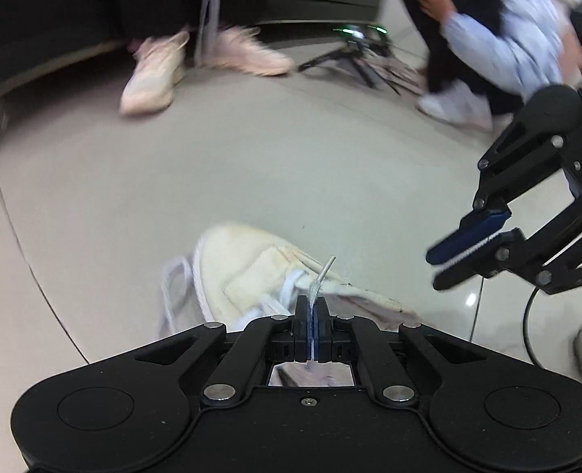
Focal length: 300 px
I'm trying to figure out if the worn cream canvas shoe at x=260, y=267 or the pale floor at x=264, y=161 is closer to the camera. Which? The worn cream canvas shoe, by the look of it.
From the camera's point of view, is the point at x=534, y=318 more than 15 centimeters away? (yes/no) Yes.
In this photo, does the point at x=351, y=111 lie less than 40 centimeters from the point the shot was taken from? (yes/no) No.
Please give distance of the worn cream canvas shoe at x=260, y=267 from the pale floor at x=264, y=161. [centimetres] Approximately 20.1 centimeters.
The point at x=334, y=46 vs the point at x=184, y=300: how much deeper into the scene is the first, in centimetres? About 72.9 centimeters further away.
